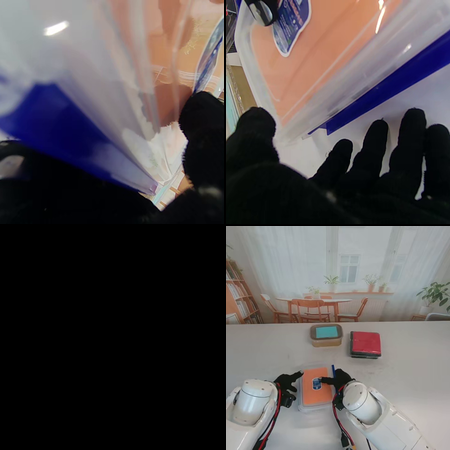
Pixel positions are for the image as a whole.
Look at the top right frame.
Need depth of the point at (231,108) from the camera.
34.1cm
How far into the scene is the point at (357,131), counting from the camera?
19.2cm
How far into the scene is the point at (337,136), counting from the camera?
21.9cm
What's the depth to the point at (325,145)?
24.0cm
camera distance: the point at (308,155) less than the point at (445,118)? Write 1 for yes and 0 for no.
0
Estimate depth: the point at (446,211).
7.1cm
